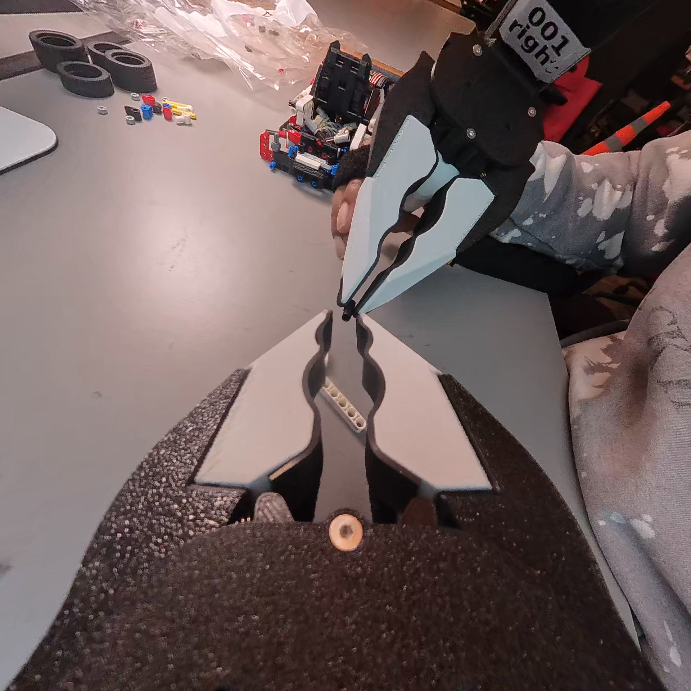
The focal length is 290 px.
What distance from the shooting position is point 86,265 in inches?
7.65

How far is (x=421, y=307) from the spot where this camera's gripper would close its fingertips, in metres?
0.125

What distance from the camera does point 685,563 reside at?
0.493ft

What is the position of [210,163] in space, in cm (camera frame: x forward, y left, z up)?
(28.9, 13.4, 18.1)

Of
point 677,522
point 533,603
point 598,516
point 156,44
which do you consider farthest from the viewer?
point 156,44

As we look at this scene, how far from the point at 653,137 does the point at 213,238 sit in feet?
10.243

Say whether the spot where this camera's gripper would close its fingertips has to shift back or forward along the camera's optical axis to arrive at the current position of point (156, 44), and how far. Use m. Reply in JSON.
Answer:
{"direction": "forward", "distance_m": 0.218}

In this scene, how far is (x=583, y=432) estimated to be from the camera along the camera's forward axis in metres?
0.208

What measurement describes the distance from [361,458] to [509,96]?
219 mm

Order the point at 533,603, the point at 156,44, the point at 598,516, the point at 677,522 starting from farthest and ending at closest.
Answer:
the point at 156,44, the point at 598,516, the point at 677,522, the point at 533,603

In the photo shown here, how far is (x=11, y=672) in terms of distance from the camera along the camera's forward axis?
0.102 meters

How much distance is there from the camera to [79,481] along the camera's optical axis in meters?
0.134

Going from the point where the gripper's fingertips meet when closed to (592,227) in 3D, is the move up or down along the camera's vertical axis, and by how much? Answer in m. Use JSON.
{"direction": "up", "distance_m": 0.106}

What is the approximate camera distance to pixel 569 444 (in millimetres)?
217

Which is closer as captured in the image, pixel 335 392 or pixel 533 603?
pixel 533 603

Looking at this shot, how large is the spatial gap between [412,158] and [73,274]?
8.70 inches

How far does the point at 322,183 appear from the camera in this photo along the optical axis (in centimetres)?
30.3

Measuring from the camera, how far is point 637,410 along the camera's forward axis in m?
0.197

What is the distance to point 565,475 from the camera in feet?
0.661

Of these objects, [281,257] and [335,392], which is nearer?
[335,392]

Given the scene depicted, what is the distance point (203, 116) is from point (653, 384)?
0.486 meters

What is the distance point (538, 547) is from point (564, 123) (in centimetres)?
125.6

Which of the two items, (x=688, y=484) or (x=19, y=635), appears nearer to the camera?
(x=19, y=635)

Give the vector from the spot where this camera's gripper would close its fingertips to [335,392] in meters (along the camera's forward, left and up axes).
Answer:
(0.034, 0.006, -0.045)

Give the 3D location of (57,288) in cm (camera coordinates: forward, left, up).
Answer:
(18.1, 18.0, 3.6)

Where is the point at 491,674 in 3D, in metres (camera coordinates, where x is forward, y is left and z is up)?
(0.038, -0.019, -0.043)

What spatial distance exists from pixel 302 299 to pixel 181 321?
85 millimetres
